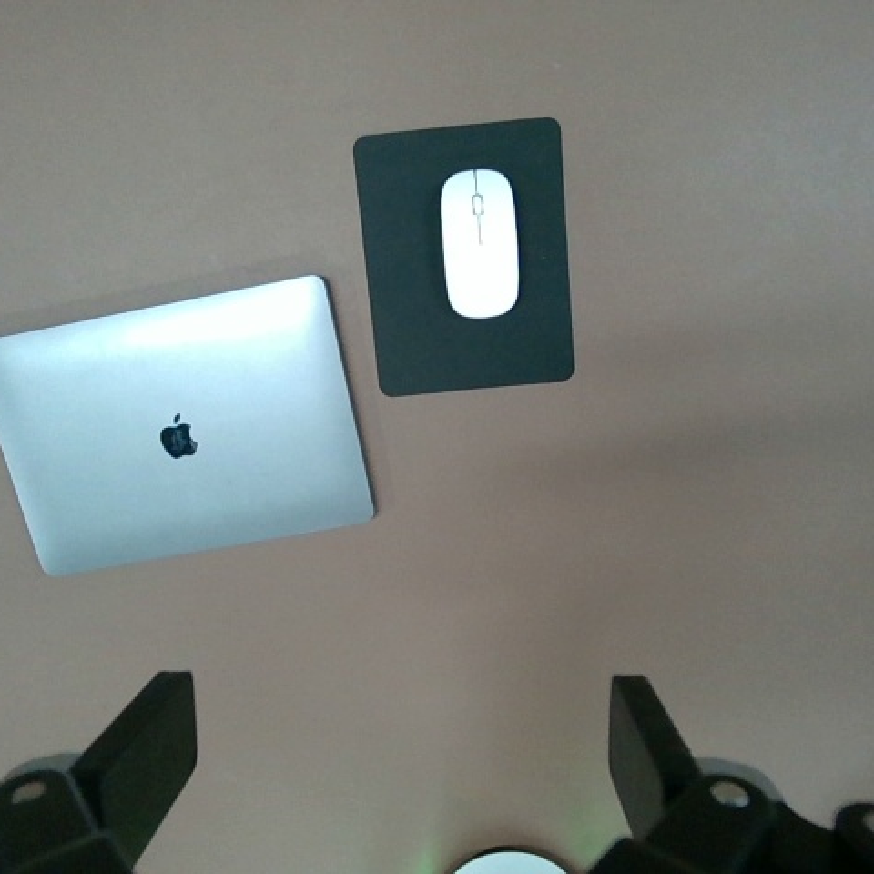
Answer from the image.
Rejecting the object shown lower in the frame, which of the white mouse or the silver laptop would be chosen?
The white mouse.
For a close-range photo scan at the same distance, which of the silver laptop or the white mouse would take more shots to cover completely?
The silver laptop.
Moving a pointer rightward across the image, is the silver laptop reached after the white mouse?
No.
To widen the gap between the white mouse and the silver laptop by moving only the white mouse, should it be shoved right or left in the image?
Right.
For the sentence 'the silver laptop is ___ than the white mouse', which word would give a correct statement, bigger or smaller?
Bigger.
